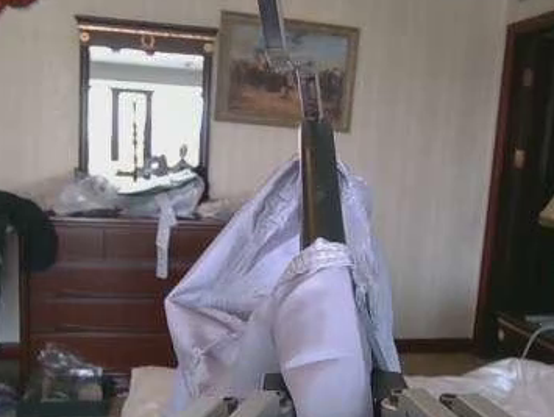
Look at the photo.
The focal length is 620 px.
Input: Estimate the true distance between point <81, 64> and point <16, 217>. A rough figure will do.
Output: Around 1.0 m, point to point.
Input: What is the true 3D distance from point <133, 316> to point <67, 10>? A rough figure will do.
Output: I'd say 1.7 m.
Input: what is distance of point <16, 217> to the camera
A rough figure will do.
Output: The depth is 2.8 m.
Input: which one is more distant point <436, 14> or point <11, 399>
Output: Point <436, 14> is more distant.
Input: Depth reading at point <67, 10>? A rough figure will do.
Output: Depth: 3.4 m.
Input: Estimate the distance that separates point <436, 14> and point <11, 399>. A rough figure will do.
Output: ~3.2 m
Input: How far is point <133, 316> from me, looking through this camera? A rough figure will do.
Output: It's roughly 3.1 m from the lens.
